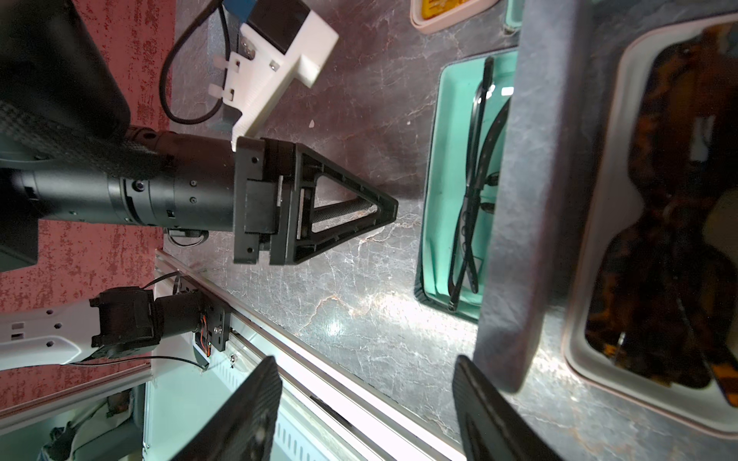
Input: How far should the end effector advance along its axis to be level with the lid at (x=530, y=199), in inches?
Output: 1.0 in forward.
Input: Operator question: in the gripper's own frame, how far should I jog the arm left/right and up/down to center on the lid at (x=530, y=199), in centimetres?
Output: Go 5.9 cm to the right and 5.4 cm up.
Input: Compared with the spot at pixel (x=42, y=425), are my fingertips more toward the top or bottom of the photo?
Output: The fingertips are nearer the top of the photo than the spot at pixel (x=42, y=425).
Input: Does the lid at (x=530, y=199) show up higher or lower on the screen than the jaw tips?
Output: The lid at (x=530, y=199) is higher in the frame.
